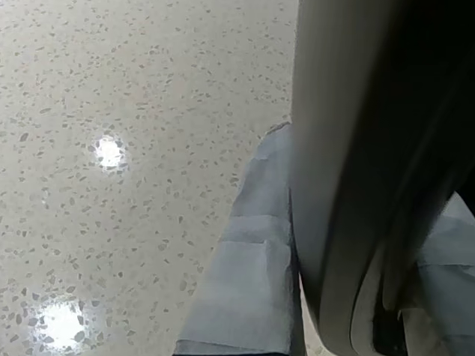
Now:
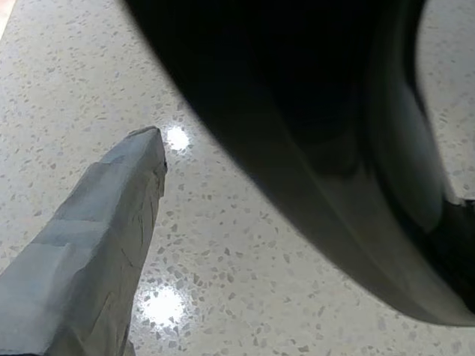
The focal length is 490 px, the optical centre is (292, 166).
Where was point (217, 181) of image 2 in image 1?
[36, 219]
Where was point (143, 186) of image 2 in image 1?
on the gripper
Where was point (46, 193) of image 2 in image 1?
out of view
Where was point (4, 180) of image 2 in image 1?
out of view
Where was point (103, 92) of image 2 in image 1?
out of view
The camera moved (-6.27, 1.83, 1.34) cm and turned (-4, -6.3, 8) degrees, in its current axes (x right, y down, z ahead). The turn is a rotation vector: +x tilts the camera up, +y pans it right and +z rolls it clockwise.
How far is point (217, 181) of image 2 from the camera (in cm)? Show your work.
Same point in image 1: (36, 219)
Lens distortion: small
With the camera's turn undone = (36, 219) rotated by (4, 6.3, -8) degrees = (109, 212)
Disparity in x = 109 − 217 = -108 px
Pixels from centre = 109 − 292 = -183 px
Depth = (focal length × move right − pixels from centre × move ahead) / disparity = (490 × (-6.27) − (-183) × 1.34) / (-108) = (-3072.3 − (-245.22)) / (-108) = -2827.08 / (-108) = 26.2 cm
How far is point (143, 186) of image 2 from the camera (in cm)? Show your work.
Same point in image 1: it moves with the camera, so can't triangulate
Depth by eye ≈ 11.2 cm
